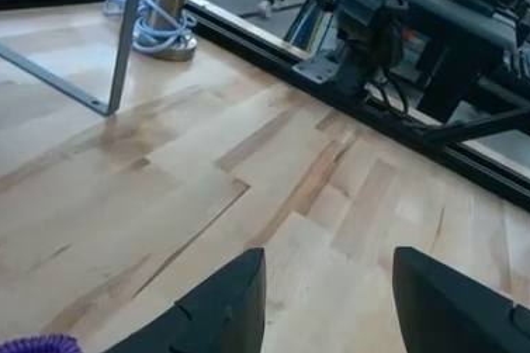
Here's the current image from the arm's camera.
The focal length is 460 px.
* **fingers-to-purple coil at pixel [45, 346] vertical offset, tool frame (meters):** 0.097 down
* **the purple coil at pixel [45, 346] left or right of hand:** left
